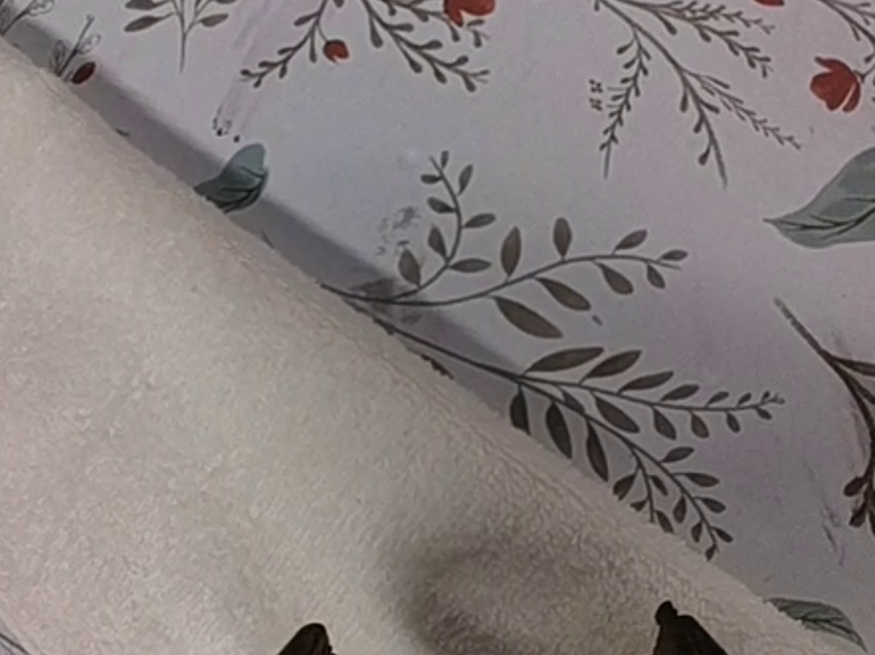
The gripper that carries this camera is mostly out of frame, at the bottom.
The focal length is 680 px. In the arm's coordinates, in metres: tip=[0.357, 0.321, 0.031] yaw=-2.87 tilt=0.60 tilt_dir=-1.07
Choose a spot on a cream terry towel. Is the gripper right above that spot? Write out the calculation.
Cream terry towel: pixel (179, 460)
Spot straight below the gripper: (514, 617)
Gap right in the picture ≈ -0.068 m
Gap up in the picture ≈ 0.027 m
Picture right, in the arm's axes = (cos(yaw), sin(yaw)) = (cos(-2.87), sin(-2.87)) = (-0.963, -0.268)
Picture up, in the arm's axes = (-sin(yaw), cos(yaw)) = (0.268, -0.963)
Move = gap right × picture right + gap up × picture up = -0.068 × (-0.963, -0.268) + 0.027 × (0.268, -0.963) = (0.073, -0.008) m
New position = tip + move = (0.357, 0.321) + (0.073, -0.008) = (0.430, 0.313) m
Distance to move = √(0.073² + (-0.008)²) = 0.073 m
Lined up (within 0.02 m)? 0.073 ≥ 0.02, so no
